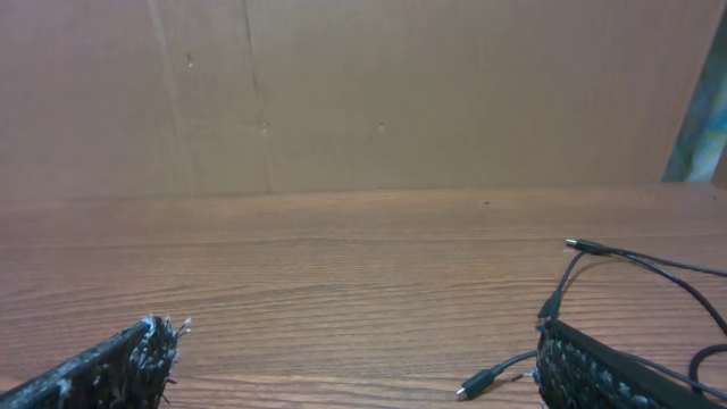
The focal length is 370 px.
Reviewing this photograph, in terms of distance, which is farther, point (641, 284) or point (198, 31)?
point (198, 31)

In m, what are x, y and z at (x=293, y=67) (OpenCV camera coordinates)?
(-0.103, -0.208, 0.567)

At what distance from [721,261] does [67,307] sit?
2.419 feet

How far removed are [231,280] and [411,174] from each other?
0.344 meters

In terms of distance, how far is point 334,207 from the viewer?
594mm

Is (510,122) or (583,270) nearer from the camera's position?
(583,270)

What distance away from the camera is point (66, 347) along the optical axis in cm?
34.5

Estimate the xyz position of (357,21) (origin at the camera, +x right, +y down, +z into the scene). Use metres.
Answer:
(-0.004, -0.265, 0.536)

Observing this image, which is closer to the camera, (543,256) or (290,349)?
(290,349)

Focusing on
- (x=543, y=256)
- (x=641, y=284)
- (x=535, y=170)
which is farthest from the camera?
(x=535, y=170)

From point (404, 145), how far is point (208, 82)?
1.086 feet

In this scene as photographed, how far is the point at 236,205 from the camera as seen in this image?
62.0cm

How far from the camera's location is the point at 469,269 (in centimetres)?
42.7

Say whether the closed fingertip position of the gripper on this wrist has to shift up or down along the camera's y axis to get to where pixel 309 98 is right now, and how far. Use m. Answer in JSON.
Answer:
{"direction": "up", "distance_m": 0.201}

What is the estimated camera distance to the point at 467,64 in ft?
1.826

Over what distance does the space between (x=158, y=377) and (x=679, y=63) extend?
2.435 ft

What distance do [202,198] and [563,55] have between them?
63.1cm

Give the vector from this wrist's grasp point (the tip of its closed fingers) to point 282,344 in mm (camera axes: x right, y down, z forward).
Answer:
(-71, 96, 242)

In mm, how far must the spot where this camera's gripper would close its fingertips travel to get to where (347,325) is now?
275

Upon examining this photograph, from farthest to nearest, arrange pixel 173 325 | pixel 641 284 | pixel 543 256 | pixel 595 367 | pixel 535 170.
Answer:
pixel 535 170 → pixel 543 256 → pixel 641 284 → pixel 173 325 → pixel 595 367

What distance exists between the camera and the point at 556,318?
348 mm

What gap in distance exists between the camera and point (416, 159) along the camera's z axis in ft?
2.044

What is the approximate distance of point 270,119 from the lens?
23.72 inches

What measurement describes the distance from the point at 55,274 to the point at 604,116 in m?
0.816

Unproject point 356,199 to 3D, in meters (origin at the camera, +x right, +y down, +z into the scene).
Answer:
(-0.007, -0.005, 0.618)

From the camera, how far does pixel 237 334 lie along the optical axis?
1.153ft

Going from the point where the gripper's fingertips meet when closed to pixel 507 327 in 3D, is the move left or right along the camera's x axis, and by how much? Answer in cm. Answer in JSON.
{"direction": "right", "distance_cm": 13.8}
